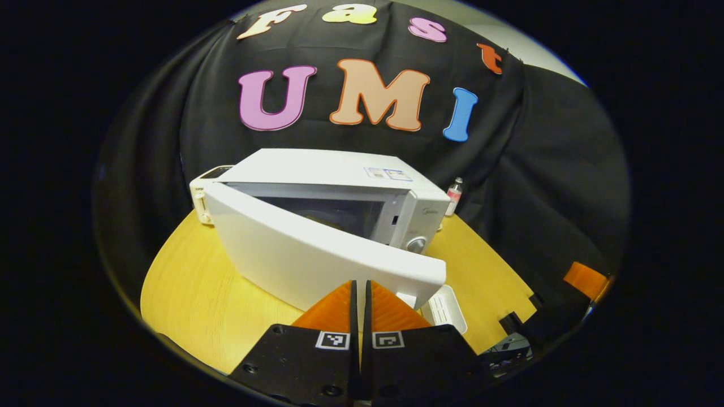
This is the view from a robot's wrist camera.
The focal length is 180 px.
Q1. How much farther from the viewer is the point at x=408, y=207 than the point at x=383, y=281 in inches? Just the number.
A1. 5.3

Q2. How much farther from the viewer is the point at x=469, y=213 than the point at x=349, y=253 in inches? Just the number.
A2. 27.3

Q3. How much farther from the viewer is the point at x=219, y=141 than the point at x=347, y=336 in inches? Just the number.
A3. 17.2

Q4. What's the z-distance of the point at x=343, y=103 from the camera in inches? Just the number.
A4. 20.5

